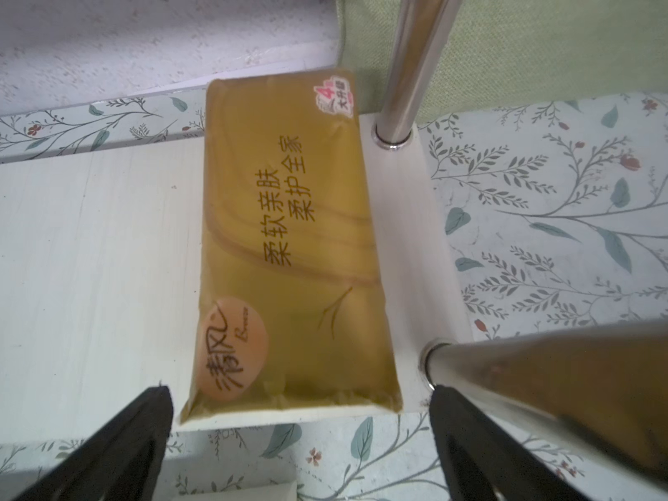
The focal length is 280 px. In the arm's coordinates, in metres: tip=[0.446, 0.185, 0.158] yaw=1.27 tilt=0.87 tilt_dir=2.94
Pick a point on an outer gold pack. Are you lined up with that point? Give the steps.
Outer gold pack: at (293, 345)
Spot straight below the gripper: (301, 405)
Error right in the image ≈ -0.002 m
Error up in the image ≈ 0.018 m
Image right, in the arm's axes = (cos(yaw), sin(yaw)) = (cos(1.27), sin(1.27)) = (0.296, 0.955)
Image up, in the arm's axes = (-sin(yaw), cos(yaw)) = (-0.955, 0.296)
Move = error right × image right + error up × image up = -0.002 × (0.296, 0.955) + 0.018 × (-0.955, 0.296) = (-0.018, 0.003) m
Target = tip + move = (0.446, 0.185) + (-0.018, 0.003) = (0.428, 0.188) m
Length of the move = √((-0.018)² + 0.003²) = 0.018 m
Lined up (within 0.02 m)? 0.018 < 0.02, so yes
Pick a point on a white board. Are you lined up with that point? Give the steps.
White board: at (51, 251)
Spot straight below the gripper: (301, 405)
Error right in the image ≈ -0.197 m
Error up in the image ≈ 0.086 m
Image right, in the arm's axes = (cos(yaw), sin(yaw)) = (cos(1.27), sin(1.27)) = (0.296, 0.955)
Image up, in the arm's axes = (-sin(yaw), cos(yaw)) = (-0.955, 0.296)
Move = error right × image right + error up × image up = -0.197 × (0.296, 0.955) + 0.086 × (-0.955, 0.296) = (-0.140, -0.163) m
Target = tip + move = (0.446, 0.185) + (-0.140, -0.163) = (0.306, 0.022) m
Length of the move = √((-0.140)² + (-0.163)²) = 0.215 m
Lined up (within 0.02 m)? 0.215 ≥ 0.02, so no
